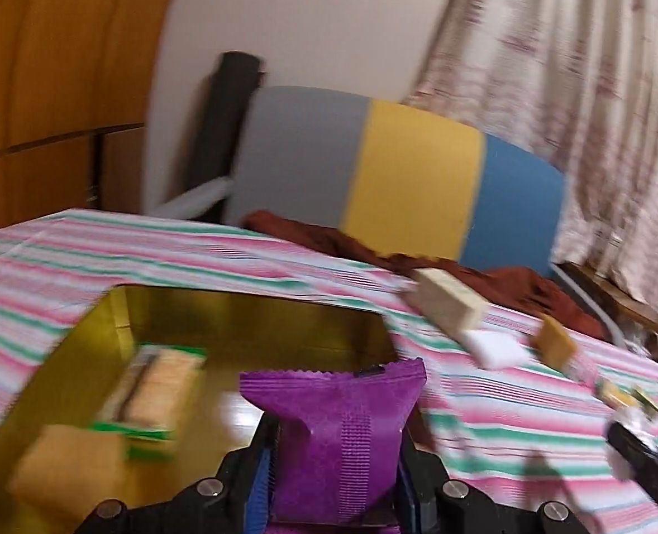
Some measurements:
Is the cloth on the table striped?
Yes, it is striped.
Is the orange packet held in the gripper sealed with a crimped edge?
The packet in the gripper is purple, not orange, and its top edge is crimped.
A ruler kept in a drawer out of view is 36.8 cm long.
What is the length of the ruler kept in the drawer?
36.8 cm
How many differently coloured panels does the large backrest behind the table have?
Three panels.
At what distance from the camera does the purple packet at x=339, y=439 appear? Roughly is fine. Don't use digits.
eight centimetres
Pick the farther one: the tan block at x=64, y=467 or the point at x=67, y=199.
the point at x=67, y=199
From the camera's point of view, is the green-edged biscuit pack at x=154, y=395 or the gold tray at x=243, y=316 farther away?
the gold tray
